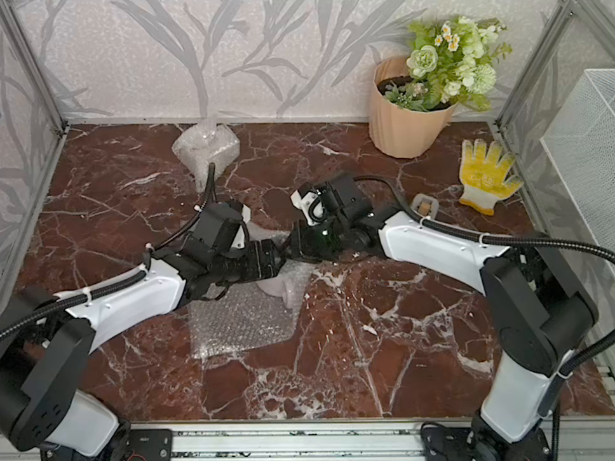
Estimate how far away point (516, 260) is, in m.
0.53
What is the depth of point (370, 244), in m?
0.69
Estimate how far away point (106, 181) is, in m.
1.12
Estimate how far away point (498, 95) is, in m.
1.21
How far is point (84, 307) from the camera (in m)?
0.49
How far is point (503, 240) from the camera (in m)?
0.54
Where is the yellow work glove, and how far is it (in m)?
(483, 176), 1.114 m
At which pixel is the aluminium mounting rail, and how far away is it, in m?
(359, 456), 0.765 m
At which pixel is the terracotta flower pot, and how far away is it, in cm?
(389, 121), 105.1 cm
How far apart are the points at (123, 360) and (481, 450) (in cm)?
59.6
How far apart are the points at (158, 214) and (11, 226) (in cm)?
33.8
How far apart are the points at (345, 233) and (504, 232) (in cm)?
50.5
